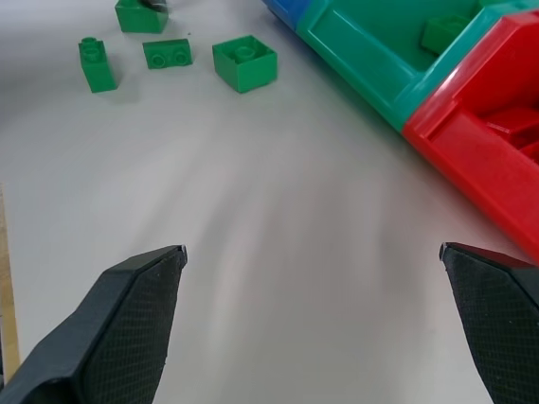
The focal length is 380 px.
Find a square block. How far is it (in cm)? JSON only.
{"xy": [135, 18], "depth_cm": 28.6}
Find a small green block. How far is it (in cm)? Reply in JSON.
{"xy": [244, 61], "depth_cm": 24.4}
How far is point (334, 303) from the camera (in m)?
0.159
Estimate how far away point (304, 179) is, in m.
0.206
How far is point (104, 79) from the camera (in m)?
0.237
